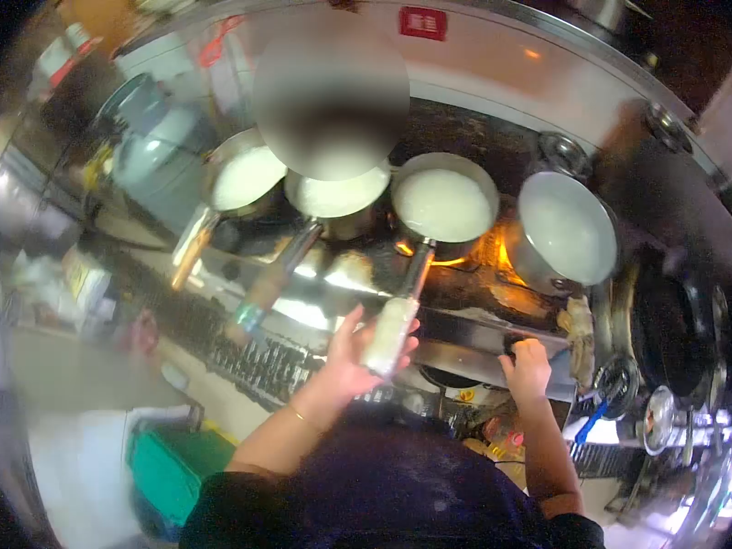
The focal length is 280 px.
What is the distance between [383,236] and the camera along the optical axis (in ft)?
1.783

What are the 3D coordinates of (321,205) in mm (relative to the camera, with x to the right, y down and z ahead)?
(-78, -121, 481)

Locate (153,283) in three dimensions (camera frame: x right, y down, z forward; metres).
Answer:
(-1.448, 0.057, 1.523)

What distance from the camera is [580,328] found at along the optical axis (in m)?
0.294

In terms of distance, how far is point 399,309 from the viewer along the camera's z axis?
38.5 centimetres

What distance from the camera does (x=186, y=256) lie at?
17.68 inches

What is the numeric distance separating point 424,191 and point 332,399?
0.381 meters

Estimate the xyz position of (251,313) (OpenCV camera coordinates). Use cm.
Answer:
(-16.4, 5.6, 37.8)

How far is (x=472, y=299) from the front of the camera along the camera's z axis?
0.509 metres

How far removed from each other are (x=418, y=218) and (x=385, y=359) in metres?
0.266

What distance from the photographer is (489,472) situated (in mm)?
263

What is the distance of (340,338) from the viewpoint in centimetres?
38.0

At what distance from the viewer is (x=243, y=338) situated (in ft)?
1.201

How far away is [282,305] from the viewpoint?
740 mm

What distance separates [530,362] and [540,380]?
40mm
